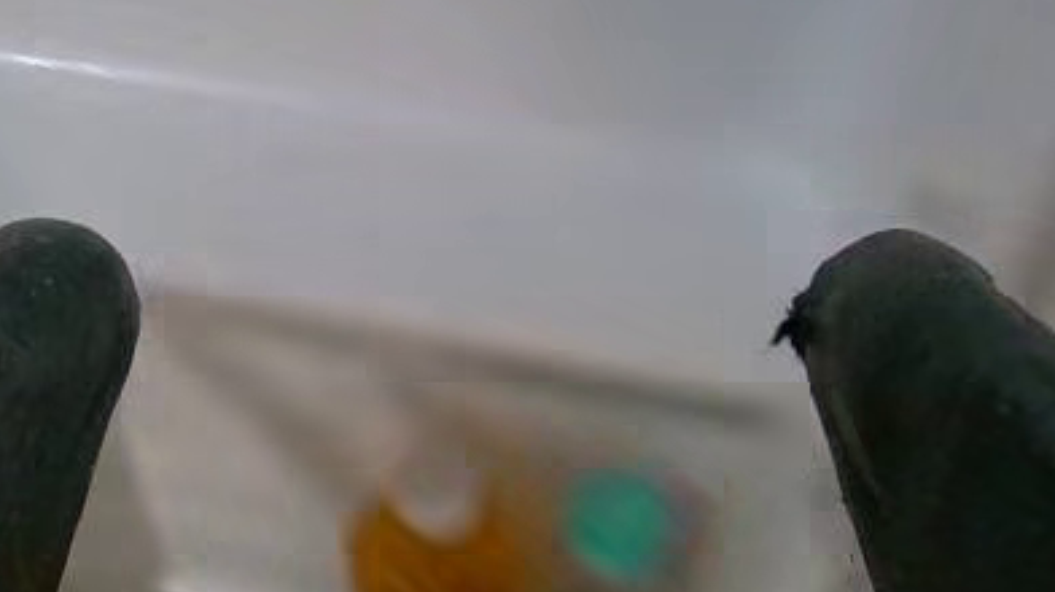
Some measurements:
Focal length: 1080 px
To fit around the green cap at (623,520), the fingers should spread 1.4 in.
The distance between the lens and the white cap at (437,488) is 13.4 in.
